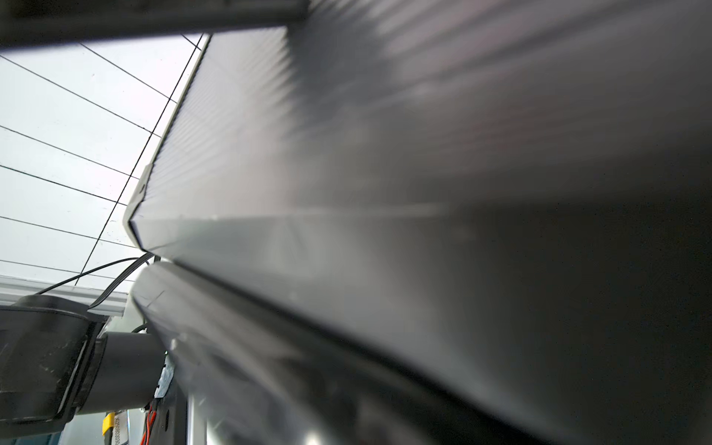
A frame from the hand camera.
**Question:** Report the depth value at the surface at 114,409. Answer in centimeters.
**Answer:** 21.3 cm

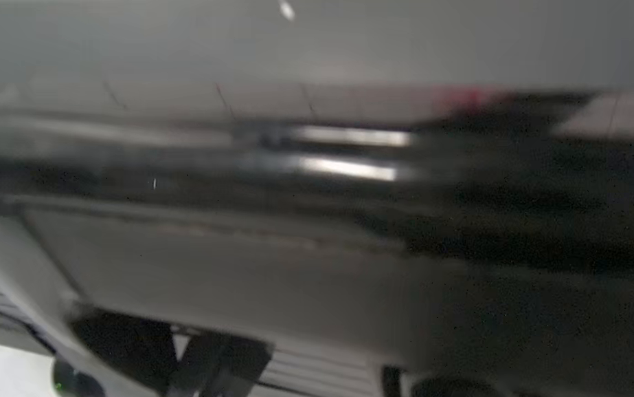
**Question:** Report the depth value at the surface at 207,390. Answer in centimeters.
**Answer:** 8.3 cm

